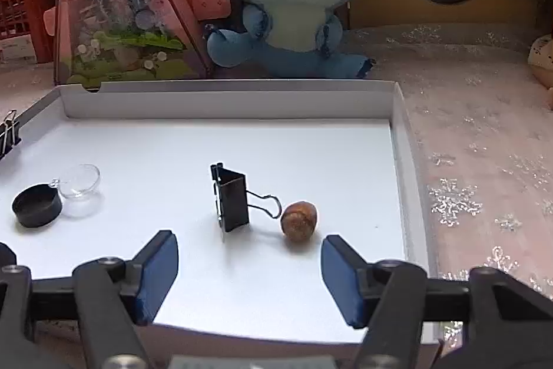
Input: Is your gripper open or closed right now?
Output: My gripper is open.
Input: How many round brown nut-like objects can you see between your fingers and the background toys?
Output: There is one round brown nut-like object.
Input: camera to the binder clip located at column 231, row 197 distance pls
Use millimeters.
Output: 236 mm
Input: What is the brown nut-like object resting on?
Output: The bottom of a shallow white box
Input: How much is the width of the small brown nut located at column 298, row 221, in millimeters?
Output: 19 mm
